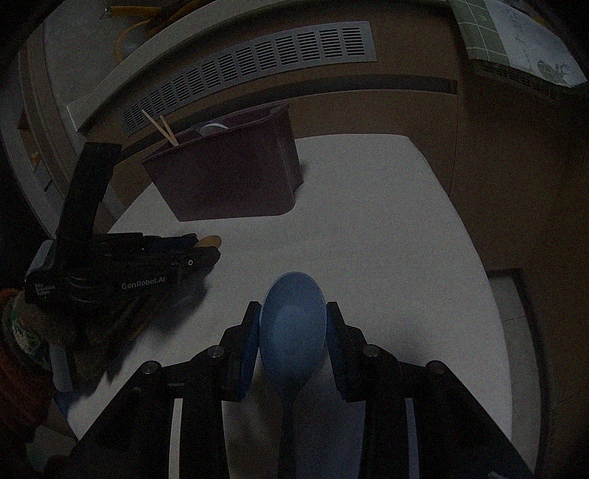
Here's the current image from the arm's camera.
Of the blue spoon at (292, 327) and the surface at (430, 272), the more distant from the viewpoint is the surface at (430, 272).
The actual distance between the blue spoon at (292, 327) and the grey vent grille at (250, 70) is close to 41.8 centimeters.
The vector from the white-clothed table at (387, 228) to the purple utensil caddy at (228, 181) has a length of 16.4 centimeters.
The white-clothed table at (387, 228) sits 19.3 centimeters from the camera.
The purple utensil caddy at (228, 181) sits 22.2 centimeters from the camera.
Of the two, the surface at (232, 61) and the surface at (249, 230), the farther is the surface at (232, 61).
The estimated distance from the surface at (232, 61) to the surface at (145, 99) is 23.5 centimeters.
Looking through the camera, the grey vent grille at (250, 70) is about 30.6 centimeters away.
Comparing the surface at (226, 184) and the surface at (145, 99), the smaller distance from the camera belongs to the surface at (226, 184).
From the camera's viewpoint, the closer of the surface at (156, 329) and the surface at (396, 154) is the surface at (156, 329).
